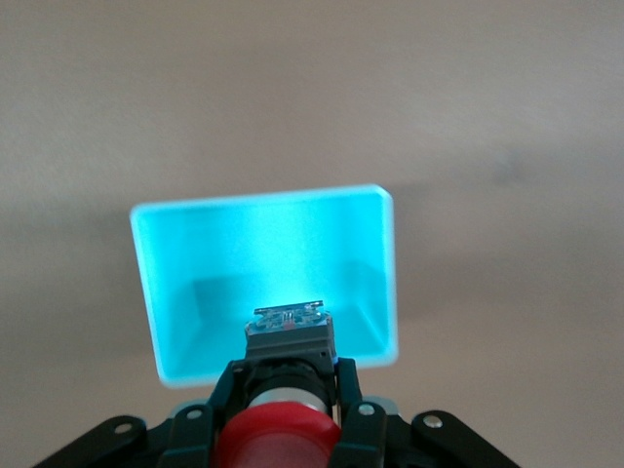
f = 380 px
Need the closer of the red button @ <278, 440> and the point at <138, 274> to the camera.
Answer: the red button @ <278, 440>
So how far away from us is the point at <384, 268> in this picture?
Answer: 259 millimetres
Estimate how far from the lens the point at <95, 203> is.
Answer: 268 millimetres
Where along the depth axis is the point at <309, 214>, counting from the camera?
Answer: 284 millimetres
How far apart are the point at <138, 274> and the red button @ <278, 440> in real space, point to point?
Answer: 216 millimetres
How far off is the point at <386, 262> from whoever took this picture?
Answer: 258 millimetres
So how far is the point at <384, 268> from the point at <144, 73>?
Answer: 210 millimetres
